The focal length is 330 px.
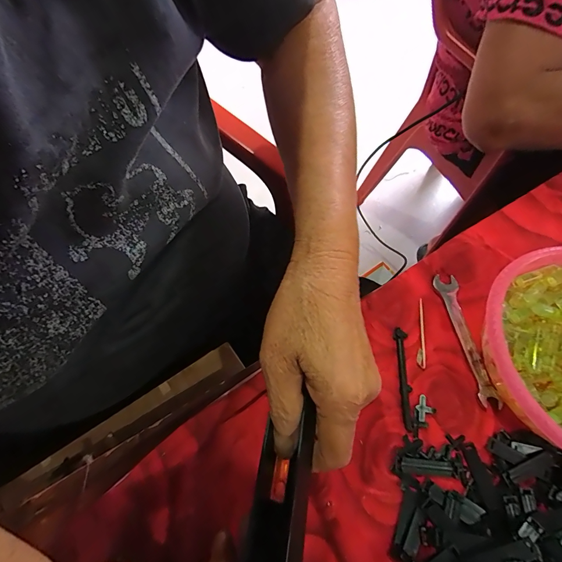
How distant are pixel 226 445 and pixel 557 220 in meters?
0.389

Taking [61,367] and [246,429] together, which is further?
[246,429]

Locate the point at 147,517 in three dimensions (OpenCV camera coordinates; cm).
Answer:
(-8.9, 15.8, 22.4)

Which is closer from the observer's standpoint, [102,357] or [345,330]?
[345,330]

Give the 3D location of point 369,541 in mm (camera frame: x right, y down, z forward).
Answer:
(60, 177, 227)

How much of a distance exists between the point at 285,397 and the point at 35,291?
0.149m

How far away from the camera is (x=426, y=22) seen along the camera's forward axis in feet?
7.103

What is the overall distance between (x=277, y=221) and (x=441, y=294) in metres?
0.219

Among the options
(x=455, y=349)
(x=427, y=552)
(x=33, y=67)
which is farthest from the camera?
(x=455, y=349)

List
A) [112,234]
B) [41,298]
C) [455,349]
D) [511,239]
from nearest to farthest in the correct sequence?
1. [41,298]
2. [112,234]
3. [455,349]
4. [511,239]

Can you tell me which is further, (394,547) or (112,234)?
(394,547)

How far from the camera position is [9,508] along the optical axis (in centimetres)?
24.0

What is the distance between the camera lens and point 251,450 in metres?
0.247

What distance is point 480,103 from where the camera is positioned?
0.388m

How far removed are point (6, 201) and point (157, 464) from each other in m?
0.191

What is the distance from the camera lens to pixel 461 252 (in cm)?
32.4

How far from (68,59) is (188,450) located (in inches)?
9.56

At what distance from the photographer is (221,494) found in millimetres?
232

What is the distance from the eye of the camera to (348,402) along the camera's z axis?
185mm

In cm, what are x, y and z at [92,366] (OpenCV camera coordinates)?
(-12.7, 5.8, 22.4)

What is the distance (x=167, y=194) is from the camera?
218 mm

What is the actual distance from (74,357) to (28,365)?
0.081 feet

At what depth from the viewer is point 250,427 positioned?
255mm
